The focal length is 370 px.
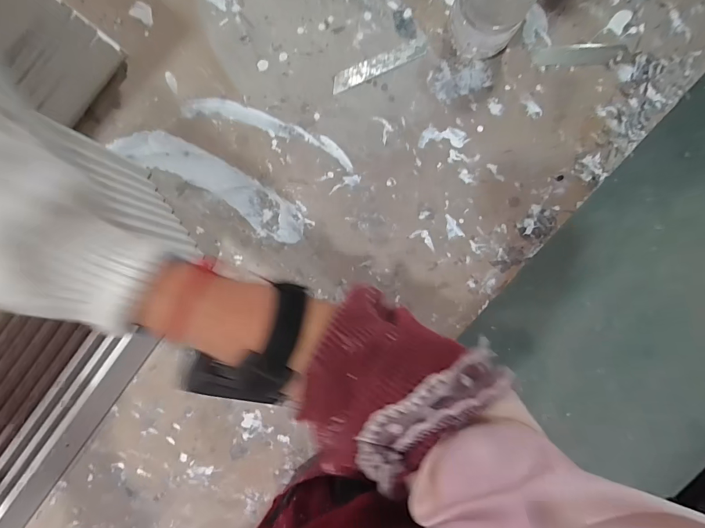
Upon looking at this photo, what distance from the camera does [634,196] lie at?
47.77 inches

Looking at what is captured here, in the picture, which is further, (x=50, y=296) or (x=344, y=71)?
(x=344, y=71)

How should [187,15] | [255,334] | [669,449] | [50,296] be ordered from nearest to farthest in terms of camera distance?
1. [50,296]
2. [255,334]
3. [187,15]
4. [669,449]

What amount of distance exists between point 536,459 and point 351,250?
0.24 meters

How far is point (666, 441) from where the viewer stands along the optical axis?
116.4cm

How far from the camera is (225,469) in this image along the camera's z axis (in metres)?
0.38

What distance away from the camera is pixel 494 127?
362mm

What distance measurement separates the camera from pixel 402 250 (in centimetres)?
36.5

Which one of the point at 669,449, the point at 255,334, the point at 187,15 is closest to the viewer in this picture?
the point at 255,334

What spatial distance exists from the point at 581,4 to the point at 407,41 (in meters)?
0.17

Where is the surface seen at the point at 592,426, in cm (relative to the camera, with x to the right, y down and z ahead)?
(82.7, 56.0, 127.8)

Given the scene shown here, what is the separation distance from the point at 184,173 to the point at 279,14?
0.587 ft

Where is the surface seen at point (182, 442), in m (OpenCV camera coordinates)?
(-0.172, 0.180, 0.374)

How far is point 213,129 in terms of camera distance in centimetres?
36.1

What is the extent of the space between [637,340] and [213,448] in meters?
1.44

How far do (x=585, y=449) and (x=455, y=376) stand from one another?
56.68 inches

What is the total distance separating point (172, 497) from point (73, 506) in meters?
0.10

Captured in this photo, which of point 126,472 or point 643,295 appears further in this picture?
point 643,295

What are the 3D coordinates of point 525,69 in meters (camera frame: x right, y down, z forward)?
(0.168, -0.189, 0.360)

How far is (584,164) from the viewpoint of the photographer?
363 mm

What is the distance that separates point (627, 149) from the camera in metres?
0.36

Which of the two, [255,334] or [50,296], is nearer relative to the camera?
[50,296]

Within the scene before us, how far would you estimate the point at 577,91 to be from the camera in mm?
361
